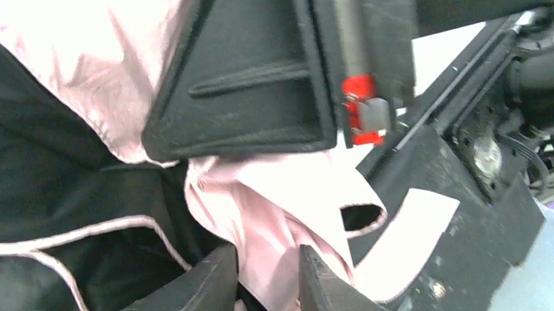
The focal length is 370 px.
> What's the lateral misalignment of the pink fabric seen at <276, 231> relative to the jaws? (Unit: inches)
Right by 0.1 inches.
